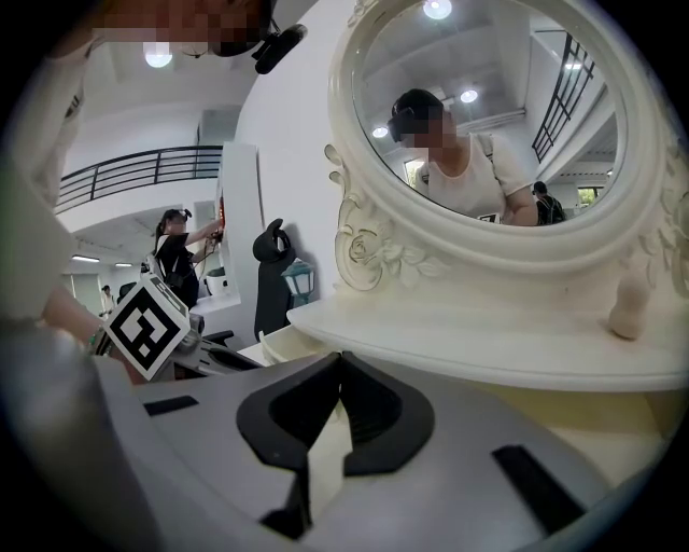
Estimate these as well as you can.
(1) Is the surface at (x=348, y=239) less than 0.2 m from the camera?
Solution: No
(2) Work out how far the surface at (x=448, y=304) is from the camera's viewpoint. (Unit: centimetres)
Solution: The surface at (x=448, y=304) sits about 20.3 cm away.
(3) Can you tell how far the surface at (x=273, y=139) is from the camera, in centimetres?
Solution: The depth is 77.0 cm.
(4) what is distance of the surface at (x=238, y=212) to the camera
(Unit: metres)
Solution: Maybe 0.931 m.
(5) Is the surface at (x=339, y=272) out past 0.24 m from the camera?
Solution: Yes
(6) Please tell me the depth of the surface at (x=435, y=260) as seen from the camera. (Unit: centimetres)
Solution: Close to 20.7 cm.
